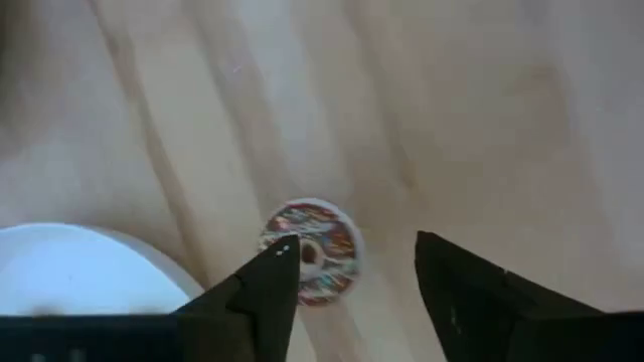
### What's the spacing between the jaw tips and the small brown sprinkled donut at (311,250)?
3.9 centimetres.

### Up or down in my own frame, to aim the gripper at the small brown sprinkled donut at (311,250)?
Down.

